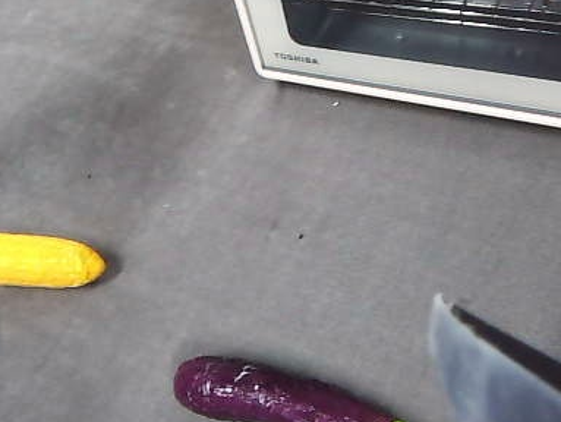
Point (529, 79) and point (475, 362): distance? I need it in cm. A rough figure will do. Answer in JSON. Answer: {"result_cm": 41}
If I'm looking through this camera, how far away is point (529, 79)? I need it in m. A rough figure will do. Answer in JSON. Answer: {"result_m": 0.48}
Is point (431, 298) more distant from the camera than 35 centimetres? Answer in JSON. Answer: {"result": true}
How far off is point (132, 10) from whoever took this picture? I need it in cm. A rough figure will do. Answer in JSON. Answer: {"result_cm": 73}
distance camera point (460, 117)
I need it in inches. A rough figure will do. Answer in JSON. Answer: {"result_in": 22}
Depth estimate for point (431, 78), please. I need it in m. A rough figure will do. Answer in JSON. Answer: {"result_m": 0.52}
